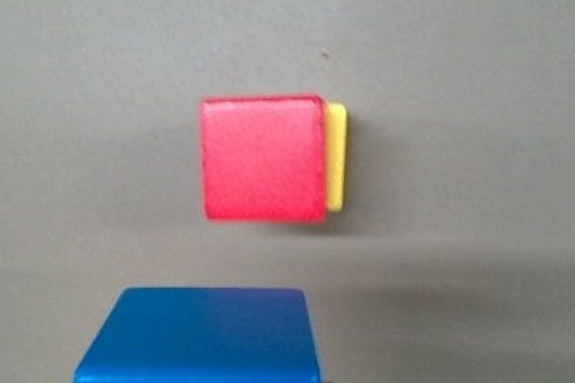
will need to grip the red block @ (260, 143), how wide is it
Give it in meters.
The span of the red block @ (260, 143) from edge to edge is 0.049 m.

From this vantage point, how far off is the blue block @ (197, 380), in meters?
Along the camera's viewing axis, the blue block @ (197, 380) is 0.124 m out.

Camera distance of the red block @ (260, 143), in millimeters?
The camera sees the red block @ (260, 143) at a depth of 239 mm.

